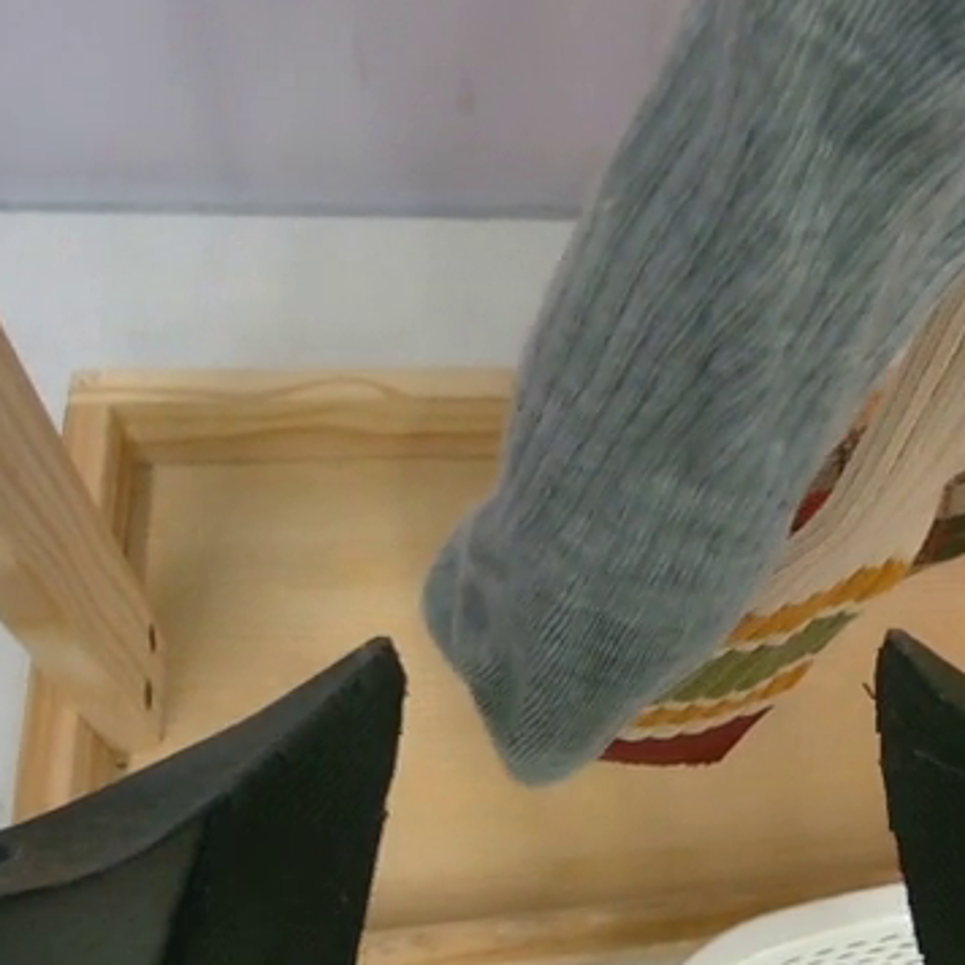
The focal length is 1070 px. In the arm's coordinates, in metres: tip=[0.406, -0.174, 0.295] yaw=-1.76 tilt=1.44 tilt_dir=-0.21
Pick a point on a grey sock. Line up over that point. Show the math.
Grey sock: pixel (844, 226)
Going straight down, the gripper lands at: (501, 954)
Gap right in the image ≈ 0.015 m
Gap up in the image ≈ 0.030 m
Image right, in the arm's axes = (cos(yaw), sin(yaw)) = (cos(-1.76), sin(-1.76)) = (-0.188, -0.982)
Image up, in the arm's axes = (-sin(yaw), cos(yaw)) = (0.982, -0.188)
Move = gap right × image right + gap up × image up = 0.015 × (-0.188, -0.982) + 0.030 × (0.982, -0.188) = (0.027, -0.020) m
New position = tip + move = (0.406, -0.174) + (0.027, -0.020) = (0.433, -0.194) m
Length of the move = √(0.027² + (-0.020)²) = 0.034 m
Lined up before moving (within 0.02 m)? 0.034 ≥ 0.02, so no
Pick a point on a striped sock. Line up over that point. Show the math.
Striped sock: pixel (803, 643)
Going straight down, the gripper lands at: (501, 954)
Gap right in the image ≈ 0.068 m
Gap up in the image ≈ 0.061 m
Image right, in the arm's axes = (cos(yaw), sin(yaw)) = (cos(-1.76), sin(-1.76)) = (-0.188, -0.982)
Image up, in the arm's axes = (-sin(yaw), cos(yaw)) = (0.982, -0.188)
Move = gap right × image right + gap up × image up = 0.068 × (-0.188, -0.982) + 0.061 × (0.982, -0.188) = (0.047, -0.078) m
New position = tip + move = (0.406, -0.174) + (0.047, -0.078) = (0.453, -0.252) m
Length of the move = √(0.047² + (-0.078)²) = 0.091 m
Lined up before moving (within 0.02 m)? 0.091 ≥ 0.02, so no
